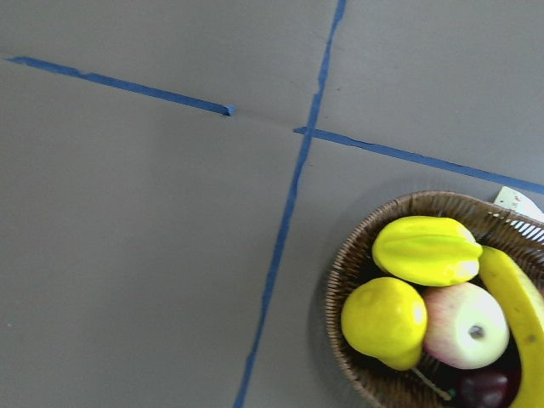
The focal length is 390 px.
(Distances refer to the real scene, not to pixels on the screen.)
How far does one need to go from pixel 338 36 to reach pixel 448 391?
0.401m

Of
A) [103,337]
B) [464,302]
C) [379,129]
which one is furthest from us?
[379,129]

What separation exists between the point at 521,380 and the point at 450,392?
0.216 ft

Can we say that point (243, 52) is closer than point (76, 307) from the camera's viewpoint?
No

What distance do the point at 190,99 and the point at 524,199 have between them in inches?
15.56

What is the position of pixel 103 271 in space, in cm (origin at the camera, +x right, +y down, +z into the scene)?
(-18.0, 7.3, 41.7)

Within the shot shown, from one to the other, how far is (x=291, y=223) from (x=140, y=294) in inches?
7.03

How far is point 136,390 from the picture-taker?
15.93 inches

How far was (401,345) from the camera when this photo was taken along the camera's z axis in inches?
13.89

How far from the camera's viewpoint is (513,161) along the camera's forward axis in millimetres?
455

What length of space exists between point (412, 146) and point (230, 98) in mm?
215

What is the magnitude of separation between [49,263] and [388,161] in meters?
0.386

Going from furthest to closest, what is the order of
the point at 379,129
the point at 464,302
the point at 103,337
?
the point at 379,129, the point at 103,337, the point at 464,302

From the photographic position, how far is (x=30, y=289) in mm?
411

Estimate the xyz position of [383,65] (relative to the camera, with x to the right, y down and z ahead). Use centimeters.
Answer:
(13.0, -16.1, 46.2)

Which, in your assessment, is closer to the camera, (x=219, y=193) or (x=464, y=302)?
(x=464, y=302)

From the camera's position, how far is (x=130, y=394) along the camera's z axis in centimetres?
40.4

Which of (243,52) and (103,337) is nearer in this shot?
(103,337)

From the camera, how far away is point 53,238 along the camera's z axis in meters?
0.419

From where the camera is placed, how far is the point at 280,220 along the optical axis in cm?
43.3

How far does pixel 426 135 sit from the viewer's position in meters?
0.454

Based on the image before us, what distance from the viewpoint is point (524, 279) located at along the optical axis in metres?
0.371

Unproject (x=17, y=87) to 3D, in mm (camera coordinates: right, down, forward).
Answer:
(-285, -129, 436)
